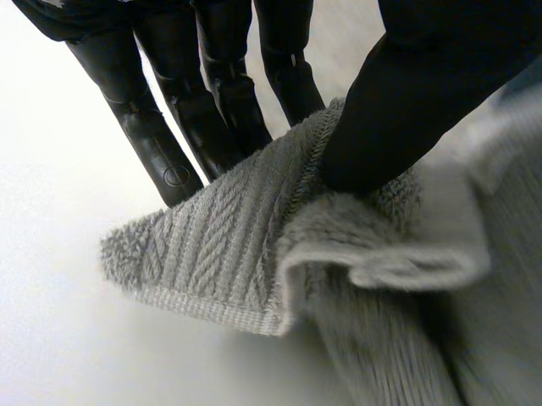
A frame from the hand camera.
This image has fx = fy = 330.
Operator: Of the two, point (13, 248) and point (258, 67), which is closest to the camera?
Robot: point (13, 248)
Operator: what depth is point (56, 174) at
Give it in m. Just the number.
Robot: 0.451
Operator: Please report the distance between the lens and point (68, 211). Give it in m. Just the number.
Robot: 0.440
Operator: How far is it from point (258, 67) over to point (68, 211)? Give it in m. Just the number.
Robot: 0.346
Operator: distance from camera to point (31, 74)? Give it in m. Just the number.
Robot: 0.479
